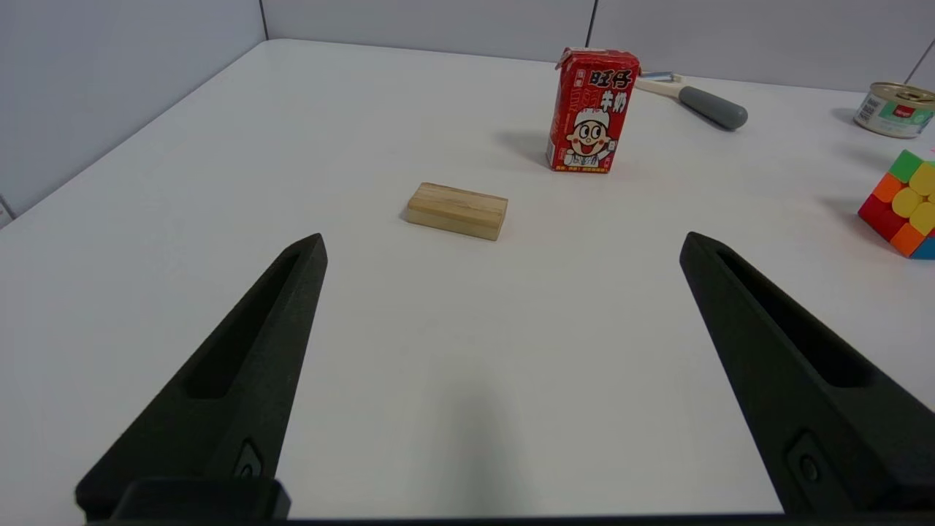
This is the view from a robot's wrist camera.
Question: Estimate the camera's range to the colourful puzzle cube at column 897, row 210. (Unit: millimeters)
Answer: 329 mm from the camera.

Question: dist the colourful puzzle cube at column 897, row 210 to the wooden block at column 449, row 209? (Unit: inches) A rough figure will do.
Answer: About 12 in apart.

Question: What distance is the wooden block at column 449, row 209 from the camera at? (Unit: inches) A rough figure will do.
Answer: Depth: 12 in.

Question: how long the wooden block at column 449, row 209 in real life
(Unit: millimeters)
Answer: I'd say 61 mm.

